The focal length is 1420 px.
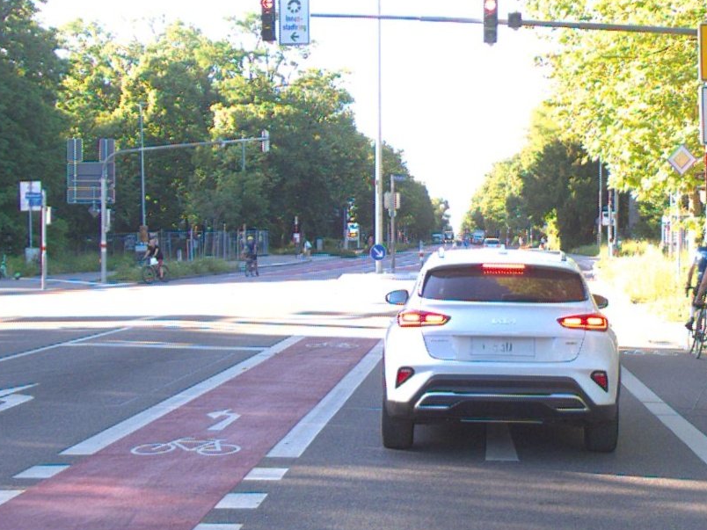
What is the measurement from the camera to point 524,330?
10.2 m

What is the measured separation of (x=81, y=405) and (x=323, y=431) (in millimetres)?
3133

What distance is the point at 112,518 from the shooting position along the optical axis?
320 inches

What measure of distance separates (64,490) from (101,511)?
0.75 m

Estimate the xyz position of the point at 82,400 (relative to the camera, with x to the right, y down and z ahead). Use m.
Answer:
(-2.62, 1.26, 14.25)

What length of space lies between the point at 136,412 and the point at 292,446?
265cm

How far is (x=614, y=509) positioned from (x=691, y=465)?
2.05 metres

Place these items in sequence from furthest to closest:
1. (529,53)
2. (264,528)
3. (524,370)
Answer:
(529,53) > (524,370) > (264,528)

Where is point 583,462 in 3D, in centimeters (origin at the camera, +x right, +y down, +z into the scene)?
(166, 137, 1017)

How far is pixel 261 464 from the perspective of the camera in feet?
33.2

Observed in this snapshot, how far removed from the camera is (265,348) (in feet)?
68.2

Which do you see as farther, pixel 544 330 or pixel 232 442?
pixel 232 442

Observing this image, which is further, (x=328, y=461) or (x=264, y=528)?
(x=328, y=461)

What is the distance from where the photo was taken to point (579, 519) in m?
8.12

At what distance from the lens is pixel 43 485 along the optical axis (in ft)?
30.5

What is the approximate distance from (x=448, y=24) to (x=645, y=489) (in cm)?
1860

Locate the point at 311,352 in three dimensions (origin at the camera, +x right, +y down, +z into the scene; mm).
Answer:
(-567, 1154, 19949)

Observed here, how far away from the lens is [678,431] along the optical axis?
39.2 ft

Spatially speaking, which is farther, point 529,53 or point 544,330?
point 529,53

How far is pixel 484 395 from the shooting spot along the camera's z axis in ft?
33.3

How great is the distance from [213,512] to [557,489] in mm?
2247

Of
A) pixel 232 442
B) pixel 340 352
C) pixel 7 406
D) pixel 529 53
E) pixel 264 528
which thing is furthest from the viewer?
pixel 529 53

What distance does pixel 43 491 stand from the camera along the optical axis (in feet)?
30.2
